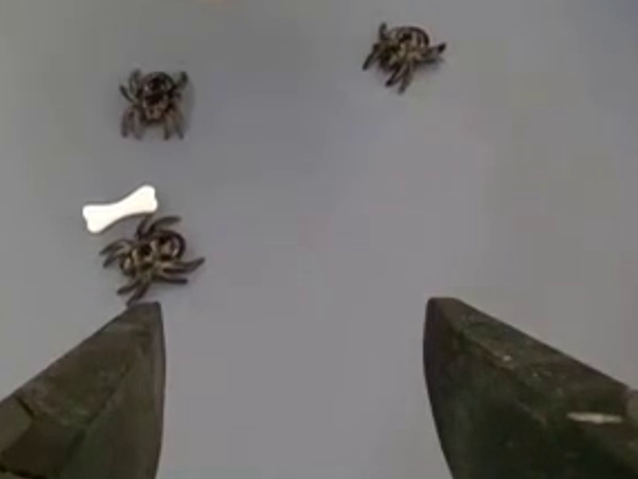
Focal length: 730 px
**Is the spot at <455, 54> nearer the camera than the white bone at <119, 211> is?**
No.

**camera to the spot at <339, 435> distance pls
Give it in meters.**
Approximately 0.220 meters.

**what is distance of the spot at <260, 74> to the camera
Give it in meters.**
It's about 0.270 meters away.

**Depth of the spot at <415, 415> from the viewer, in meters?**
The spot at <415, 415> sits about 0.224 meters away.

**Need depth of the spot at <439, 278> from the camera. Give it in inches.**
Its depth is about 9.5 inches.

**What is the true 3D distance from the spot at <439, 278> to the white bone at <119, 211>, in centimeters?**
I get 10.8 centimeters.

